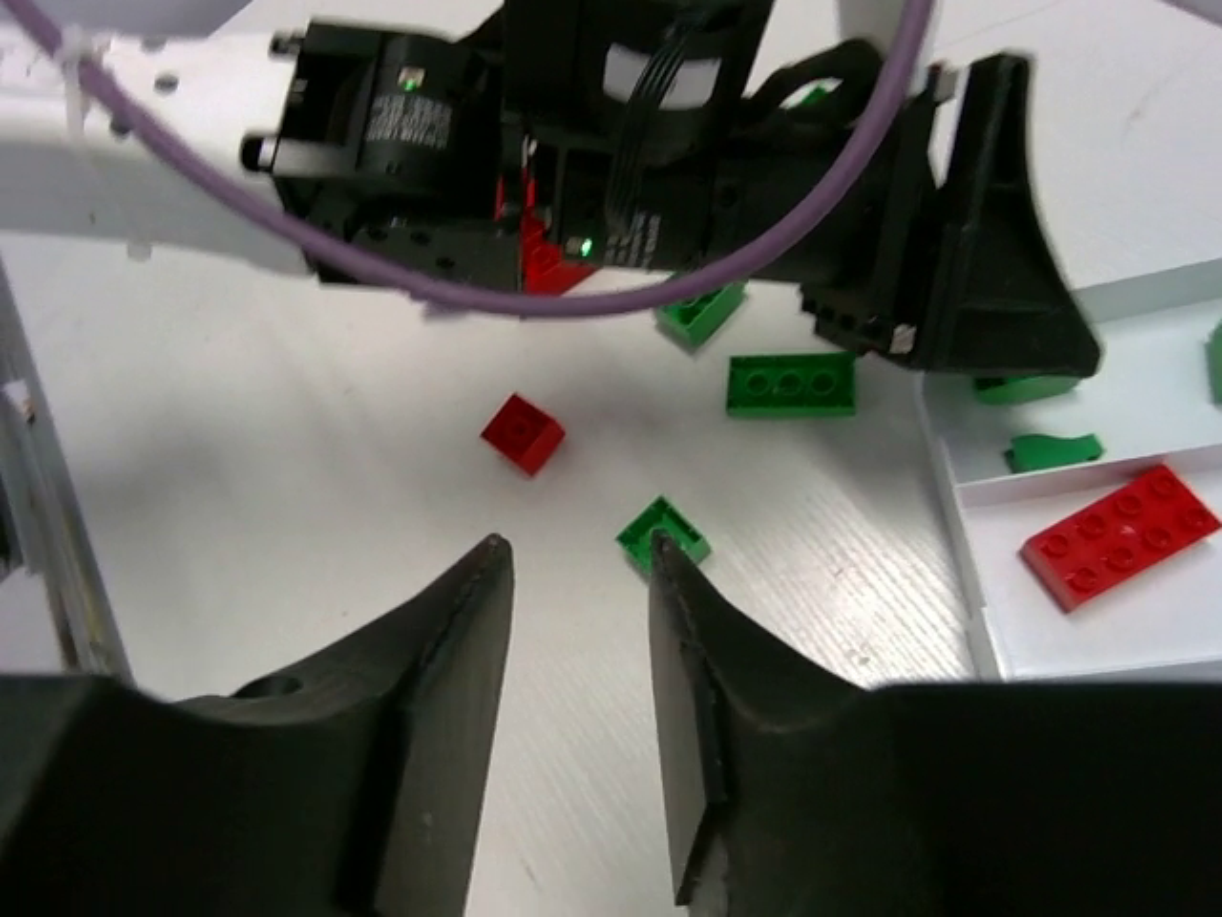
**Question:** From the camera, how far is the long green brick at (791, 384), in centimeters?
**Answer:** Roughly 38.1 cm from the viewpoint.

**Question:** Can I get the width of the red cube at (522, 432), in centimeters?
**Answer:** My estimate is 3.8 cm.

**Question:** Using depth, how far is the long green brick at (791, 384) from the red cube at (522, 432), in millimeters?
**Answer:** About 145 mm, straight-line.

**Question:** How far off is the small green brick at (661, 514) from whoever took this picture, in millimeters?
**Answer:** Looks like 369 mm.

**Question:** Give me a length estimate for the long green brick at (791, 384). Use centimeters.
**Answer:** It measures roughly 6.3 cm.

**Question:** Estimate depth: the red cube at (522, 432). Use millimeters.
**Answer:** 409 mm, roughly.

